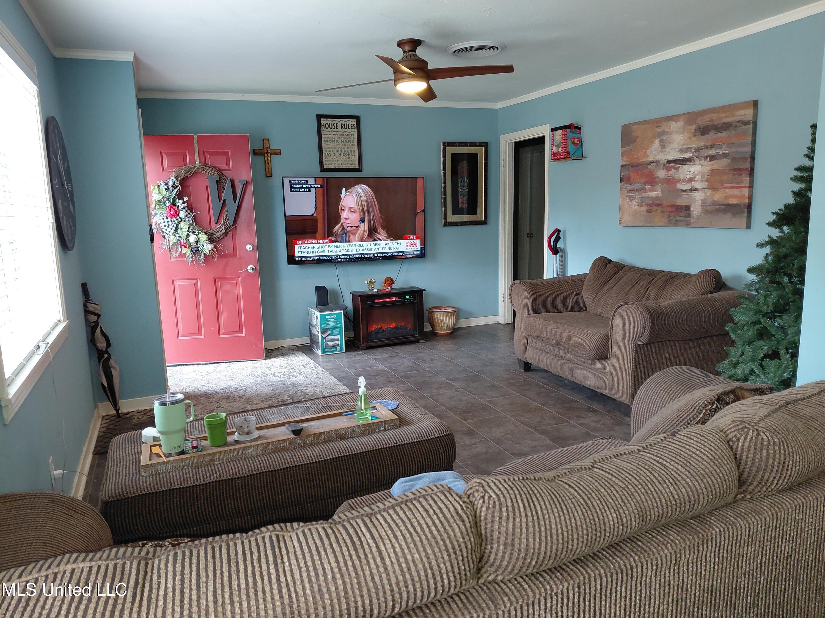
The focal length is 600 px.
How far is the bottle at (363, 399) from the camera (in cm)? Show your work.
Opposite edges: (362, 376), (362, 422)
True span ≈ 19.5 cm
Span in the image = 422 - 376 = 46 px
Distance = focal length × true span / span in the image = 600 × 19.5 / 46 = 254.3 cm
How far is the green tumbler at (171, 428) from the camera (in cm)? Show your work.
Opposite edges: (171, 393), (178, 454)
True span ≈ 23.3 cm
Span in the image = √((178 - 171)² + (454 - 393)²) = 61 px
Distance = focal length × true span / span in the image = 600 × 23.3 / 61 = 229.2 cm
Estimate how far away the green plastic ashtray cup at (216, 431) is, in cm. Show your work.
Opposite edges: (215, 413), (215, 447)
True span ≈ 13.2 cm
Span in the image = 447 - 413 = 34 px
Distance = focal length × true span / span in the image = 600 × 13.2 / 34 = 232.9 cm
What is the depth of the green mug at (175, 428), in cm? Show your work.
Opposite edges: (172, 393), (177, 455)
True span ≈ 23.3 cm
Span in the image = √((177 - 172)² + (455 - 393)²) = 62 px
Distance = focal length × true span / span in the image = 600 × 23.3 / 62 = 225.5 cm
